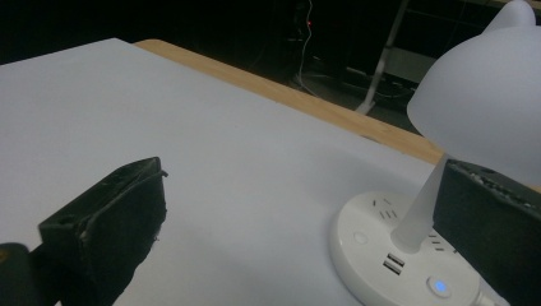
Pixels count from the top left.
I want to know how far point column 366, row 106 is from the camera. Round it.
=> 70 inches
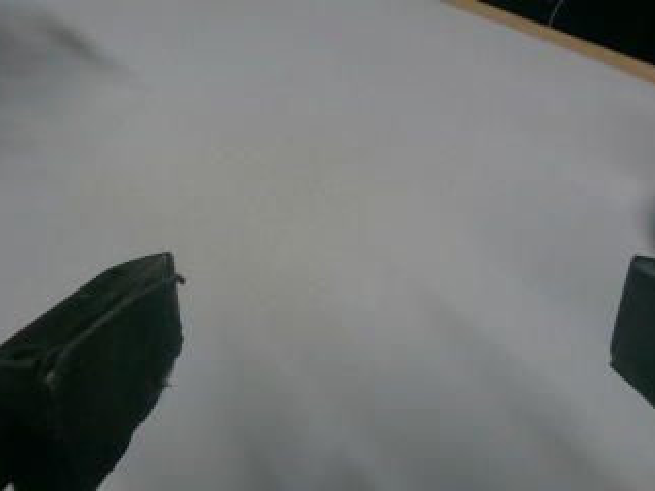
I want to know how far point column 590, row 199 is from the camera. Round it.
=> 10 inches
